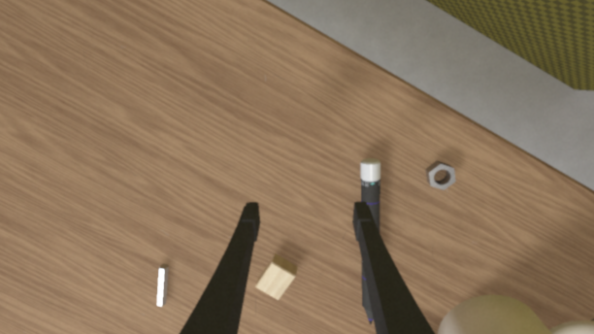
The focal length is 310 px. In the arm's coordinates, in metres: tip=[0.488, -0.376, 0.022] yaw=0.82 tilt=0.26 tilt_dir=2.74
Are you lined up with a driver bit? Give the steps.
Driver bit: at (162, 284)
Where the gripper would land: (312, 183)
Offset right in the image: about -0.120 m
Offset up in the image: about -0.087 m
Image right, in the arm's axes = (cos(yaw), sin(yaw)) = (cos(0.82), sin(0.82)) = (0.682, 0.731)
Image up, in the arm's axes = (-sin(yaw), cos(yaw)) = (-0.731, 0.682)
Move = offset right * image right + offset up * image up = -0.120 * (0.682, 0.731) + (-0.087) * (-0.731, 0.682) = (-0.018, -0.147) m
Goal = tip + move = (0.488, -0.376) + (-0.018, -0.147) = (0.470, -0.523) m
Length of the move = sqrt((-0.018)^2 + (-0.147)^2) = 0.148 m
Lined up (within 0.02 m)? 0.148 >= 0.02, so no
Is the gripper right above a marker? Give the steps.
Marker: at (374, 202)
Where the gripper would land: (312, 183)
Offset right in the image: about 0.042 m
Offset up in the image: about -0.007 m
Image right, in the arm's axes = (cos(yaw), sin(yaw)) = (cos(0.82), sin(0.82)) = (0.682, 0.731)
Image up, in the arm's axes = (-sin(yaw), cos(yaw)) = (-0.731, 0.682)
Move = offset right * image right + offset up * image up = 0.042 * (0.682, 0.731) + (-0.007) * (-0.731, 0.682) = (0.034, 0.026) m
Goal = tip + move = (0.488, -0.376) + (0.034, 0.026) = (0.522, -0.350) m
Length of the move = sqrt(0.034^2 + 0.026^2) = 0.043 m
Lined up (within 0.02 m)? 0.043 >= 0.02, so no
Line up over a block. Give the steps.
Block: at (277, 277)
Where the gripper would land: (312, 183)
Offset right in the image: about -0.025 m
Offset up in the image: about -0.070 m
Image right, in the arm's axes = (cos(yaw), sin(yaw)) = (cos(0.82), sin(0.82)) = (0.682, 0.731)
Image up, in the arm's axes = (-sin(yaw), cos(yaw)) = (-0.731, 0.682)
Move = offset right * image right + offset up * image up = -0.025 * (0.682, 0.731) + (-0.070) * (-0.731, 0.682) = (0.034, -0.066) m
Goal = tip + move = (0.488, -0.376) + (0.034, -0.066) = (0.522, -0.442) m
Length of the move = sqrt(0.034^2 + (-0.066)^2) = 0.074 m
Lined up already (within 0.02 m)? 0.074 >= 0.02, so no
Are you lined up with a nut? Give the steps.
Nut: at (445, 180)
Where the gripper would land: (312, 183)
Offset right in the image: about 0.089 m
Offset up in the image: about 0.007 m
Image right, in the arm's axes = (cos(yaw), sin(yaw)) = (cos(0.82), sin(0.82)) = (0.682, 0.731)
Image up, in the arm's axes = (-sin(yaw), cos(yaw)) = (-0.731, 0.682)
Move = offset right * image right + offset up * image up = 0.089 * (0.682, 0.731) + 0.007 * (-0.731, 0.682) = (0.056, 0.070) m
Goal = tip + move = (0.488, -0.376) + (0.056, 0.070) = (0.544, -0.306) m
Length of the move = sqrt(0.056^2 + 0.070^2) = 0.090 m
Lined up (within 0.02 m)? 0.090 >= 0.02, so no
